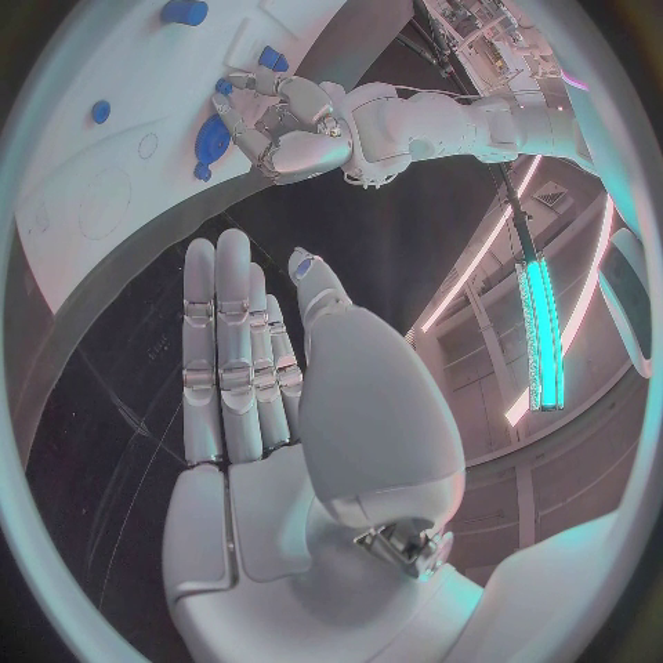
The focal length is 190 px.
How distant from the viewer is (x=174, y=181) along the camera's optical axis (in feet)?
0.539

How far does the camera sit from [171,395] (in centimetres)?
54.1

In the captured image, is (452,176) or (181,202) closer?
(181,202)

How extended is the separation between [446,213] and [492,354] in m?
1.527

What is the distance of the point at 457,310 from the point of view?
249.2 cm

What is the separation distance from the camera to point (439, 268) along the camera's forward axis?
108.4cm

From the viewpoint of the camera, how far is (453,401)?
213.6cm

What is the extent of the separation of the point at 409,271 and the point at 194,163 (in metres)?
1.173

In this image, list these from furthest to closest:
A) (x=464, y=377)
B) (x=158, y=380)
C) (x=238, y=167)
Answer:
1. (x=464, y=377)
2. (x=158, y=380)
3. (x=238, y=167)

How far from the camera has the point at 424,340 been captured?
2.374m

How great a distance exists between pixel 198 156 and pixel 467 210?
133.4 cm

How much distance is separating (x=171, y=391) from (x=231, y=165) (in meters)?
0.646

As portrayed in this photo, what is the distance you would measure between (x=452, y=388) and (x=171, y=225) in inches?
116.68

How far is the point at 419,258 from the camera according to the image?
105.0 cm

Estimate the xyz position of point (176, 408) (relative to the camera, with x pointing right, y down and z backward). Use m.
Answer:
(-0.553, 0.232, -0.544)

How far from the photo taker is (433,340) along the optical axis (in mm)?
2580

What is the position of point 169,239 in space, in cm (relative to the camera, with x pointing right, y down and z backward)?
(-25.1, -11.8, -22.6)

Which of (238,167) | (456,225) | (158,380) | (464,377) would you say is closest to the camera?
(238,167)

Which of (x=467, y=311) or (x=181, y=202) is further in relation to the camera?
(x=467, y=311)

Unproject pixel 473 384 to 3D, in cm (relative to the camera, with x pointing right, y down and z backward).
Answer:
(197.3, 57.7, -198.3)

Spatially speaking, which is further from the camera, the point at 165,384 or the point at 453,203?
the point at 453,203

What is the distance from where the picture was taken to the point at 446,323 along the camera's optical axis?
2.608m

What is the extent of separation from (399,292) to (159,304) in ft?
4.313
